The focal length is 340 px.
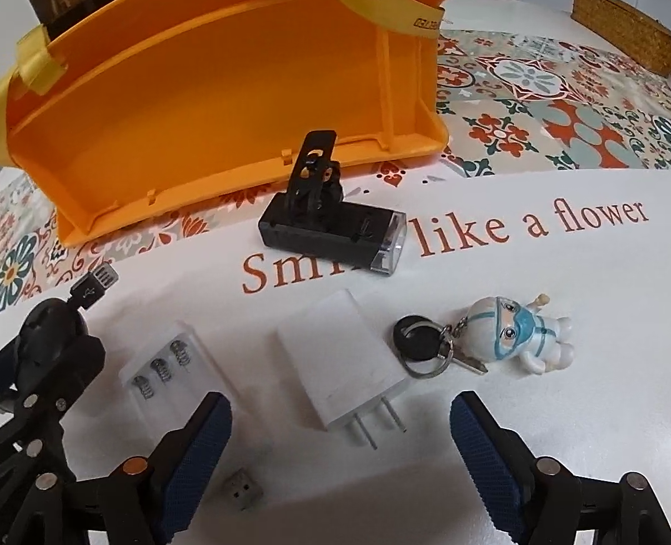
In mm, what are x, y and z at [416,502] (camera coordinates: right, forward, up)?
(32, 110, -90)

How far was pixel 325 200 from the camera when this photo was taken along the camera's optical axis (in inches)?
6.24

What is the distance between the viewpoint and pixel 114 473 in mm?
61

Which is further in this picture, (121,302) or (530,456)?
(121,302)

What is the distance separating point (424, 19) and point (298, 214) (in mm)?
113

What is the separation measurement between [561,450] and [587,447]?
0.050 feet

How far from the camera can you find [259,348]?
15.6 centimetres

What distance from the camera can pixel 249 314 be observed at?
0.545 feet

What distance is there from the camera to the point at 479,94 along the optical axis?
250mm

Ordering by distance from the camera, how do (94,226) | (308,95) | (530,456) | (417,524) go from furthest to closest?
(94,226), (308,95), (417,524), (530,456)

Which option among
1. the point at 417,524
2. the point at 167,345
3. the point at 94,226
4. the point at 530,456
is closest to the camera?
the point at 530,456

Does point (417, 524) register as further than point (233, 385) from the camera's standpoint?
No

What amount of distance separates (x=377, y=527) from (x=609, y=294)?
6.50 inches

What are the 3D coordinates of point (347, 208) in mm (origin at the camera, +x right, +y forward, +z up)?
(6, 164, 31)

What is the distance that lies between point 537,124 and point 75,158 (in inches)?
13.04

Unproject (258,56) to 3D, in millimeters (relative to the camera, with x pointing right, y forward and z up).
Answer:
(-38, 141, 107)

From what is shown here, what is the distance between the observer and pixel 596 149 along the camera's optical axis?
0.204m

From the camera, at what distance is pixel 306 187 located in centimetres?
14.5

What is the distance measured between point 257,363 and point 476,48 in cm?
39.6

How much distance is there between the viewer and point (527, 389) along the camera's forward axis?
127 mm

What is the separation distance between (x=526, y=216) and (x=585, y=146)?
11.6 cm

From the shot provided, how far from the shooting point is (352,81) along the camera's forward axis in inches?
6.42

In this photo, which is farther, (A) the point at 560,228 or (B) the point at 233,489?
(A) the point at 560,228
